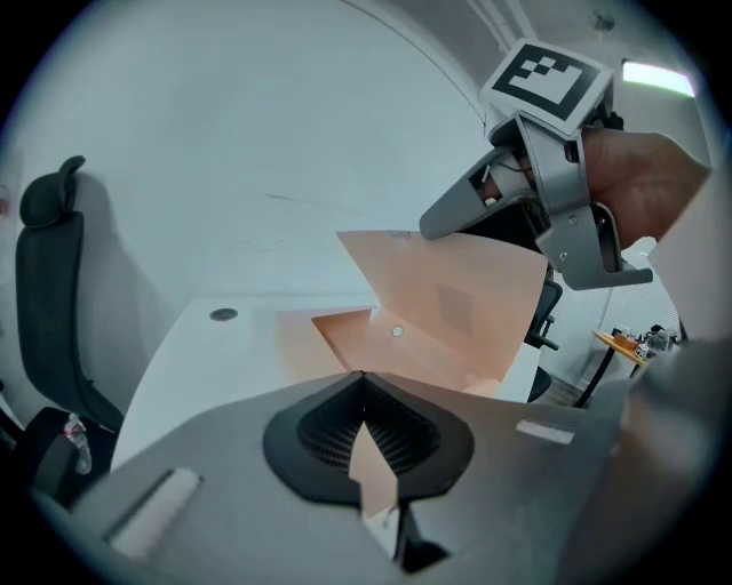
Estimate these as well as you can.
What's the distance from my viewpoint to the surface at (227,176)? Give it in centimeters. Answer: 33.7 centimeters.
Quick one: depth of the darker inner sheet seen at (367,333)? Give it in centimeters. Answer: 40.0 centimeters.
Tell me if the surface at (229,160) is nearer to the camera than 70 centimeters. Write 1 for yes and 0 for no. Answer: 1
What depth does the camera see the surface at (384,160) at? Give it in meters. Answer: 0.574 meters.
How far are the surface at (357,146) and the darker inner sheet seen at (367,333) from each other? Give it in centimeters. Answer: 61.2 centimeters.
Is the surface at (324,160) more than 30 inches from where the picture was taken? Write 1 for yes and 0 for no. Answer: 0
